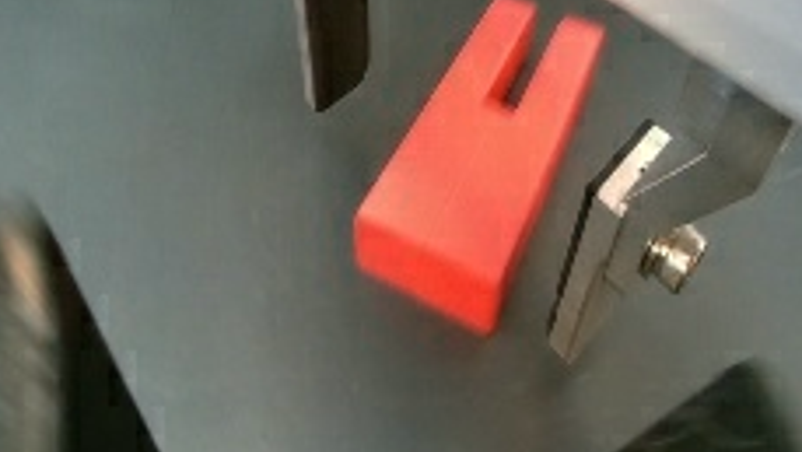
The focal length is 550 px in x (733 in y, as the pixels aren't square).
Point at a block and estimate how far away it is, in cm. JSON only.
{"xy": [446, 226], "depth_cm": 13.8}
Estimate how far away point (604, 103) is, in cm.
19.3
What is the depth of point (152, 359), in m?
0.135
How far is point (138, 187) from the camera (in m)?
0.166
